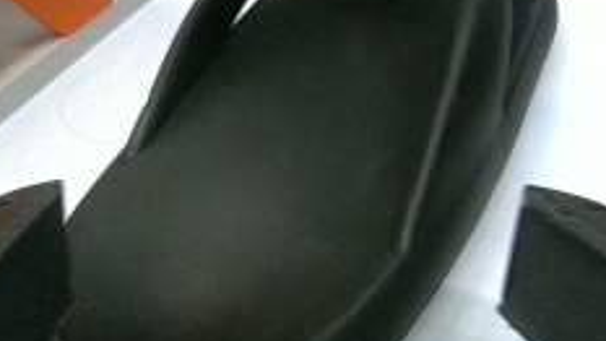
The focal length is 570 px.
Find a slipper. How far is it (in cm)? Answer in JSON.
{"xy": [271, 222], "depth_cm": 14.2}
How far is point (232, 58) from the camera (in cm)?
19.8
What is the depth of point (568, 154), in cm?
18.4
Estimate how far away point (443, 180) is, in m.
0.134
